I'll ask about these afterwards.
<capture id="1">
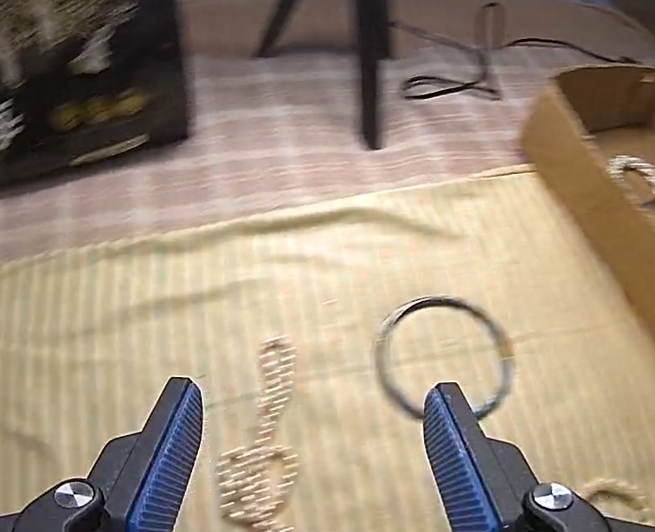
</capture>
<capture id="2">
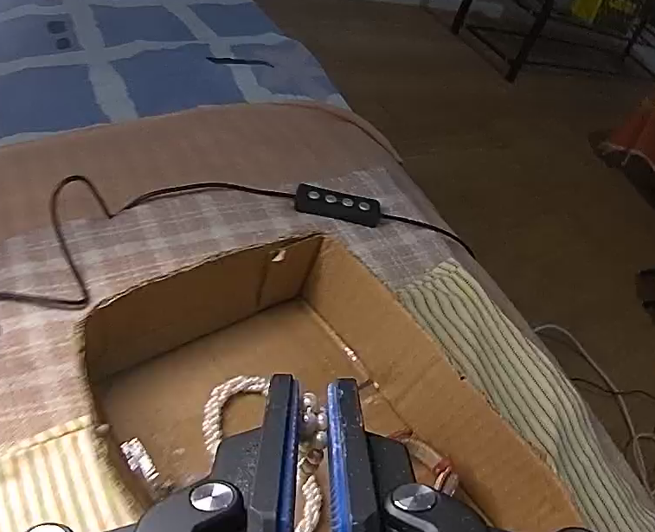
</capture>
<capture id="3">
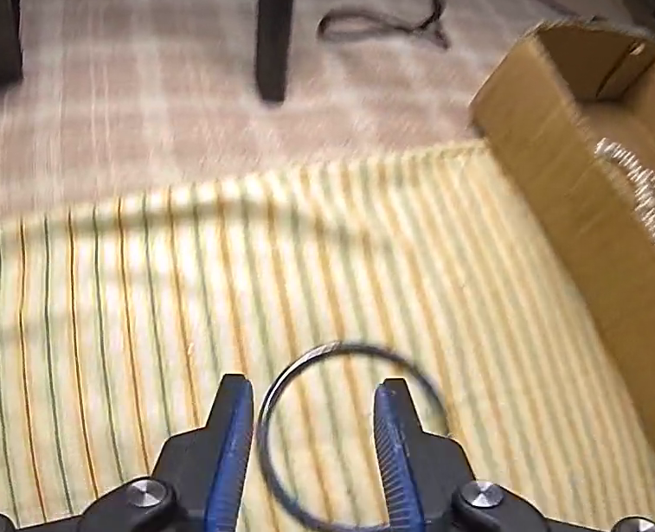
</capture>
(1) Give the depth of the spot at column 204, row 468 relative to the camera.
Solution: 85 mm
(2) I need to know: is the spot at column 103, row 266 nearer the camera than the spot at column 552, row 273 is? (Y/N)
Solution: Y
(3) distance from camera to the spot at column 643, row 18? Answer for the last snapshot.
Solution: 1328 mm
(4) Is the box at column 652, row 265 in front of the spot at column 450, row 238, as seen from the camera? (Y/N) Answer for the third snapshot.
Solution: Y
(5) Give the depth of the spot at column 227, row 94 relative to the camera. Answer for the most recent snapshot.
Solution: 235 mm
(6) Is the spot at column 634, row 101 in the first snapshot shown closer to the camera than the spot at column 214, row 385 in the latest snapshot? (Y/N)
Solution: N
